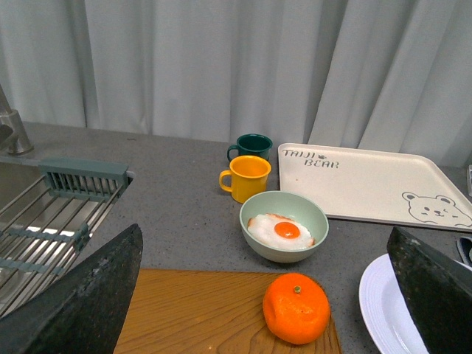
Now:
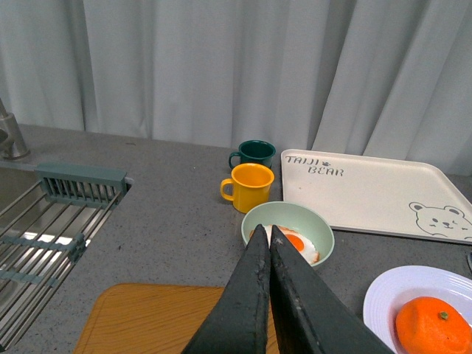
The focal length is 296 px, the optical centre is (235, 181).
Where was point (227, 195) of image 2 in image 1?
[226, 186]
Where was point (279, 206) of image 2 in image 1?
[275, 195]
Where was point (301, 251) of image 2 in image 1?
[297, 237]
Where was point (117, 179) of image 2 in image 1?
[119, 173]
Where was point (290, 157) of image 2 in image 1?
[287, 151]
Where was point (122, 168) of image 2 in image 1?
[124, 162]
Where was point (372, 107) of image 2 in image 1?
[365, 101]
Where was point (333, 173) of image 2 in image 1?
[329, 166]
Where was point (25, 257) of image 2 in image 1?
[31, 247]
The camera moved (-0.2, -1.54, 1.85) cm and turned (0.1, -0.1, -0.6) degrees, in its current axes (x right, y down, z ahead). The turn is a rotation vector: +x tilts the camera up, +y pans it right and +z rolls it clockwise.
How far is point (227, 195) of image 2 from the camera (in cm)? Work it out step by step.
Same point in image 1: (226, 186)
Lens distortion: small
Corrected for the turn = (226, 186) rotated by (-0.1, 0.1, 0.6) degrees = (226, 186)
Disparity in y = 186 − 195 = -9 px, too small to triangulate
Depth ≈ 55.7 cm
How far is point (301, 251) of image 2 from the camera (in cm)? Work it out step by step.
Same point in image 1: (297, 237)
Lens distortion: small
Corrected for the turn = (297, 237) rotated by (-0.1, 0.1, 0.6) degrees = (297, 238)
Disparity in y = 238 − 251 = -13 px
Pixels from centre = 238 − 181 = 57 px
Depth = (focal length × move down − pixels from centre × move ahead) ÷ disparity = (296 × (-1.54) − 57 × 1.85) ÷ (-13) = (-455.84 − 105.45) ÷ (-13) = -561.29 ÷ (-13) = 43.2 cm
